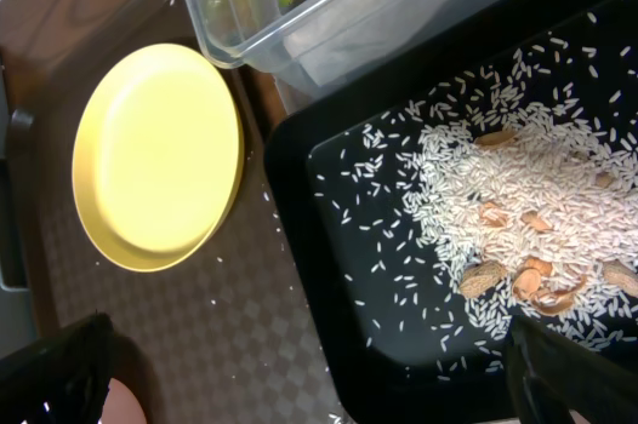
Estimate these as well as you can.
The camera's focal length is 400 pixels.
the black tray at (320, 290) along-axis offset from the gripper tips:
13.1 cm
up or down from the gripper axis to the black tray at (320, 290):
down
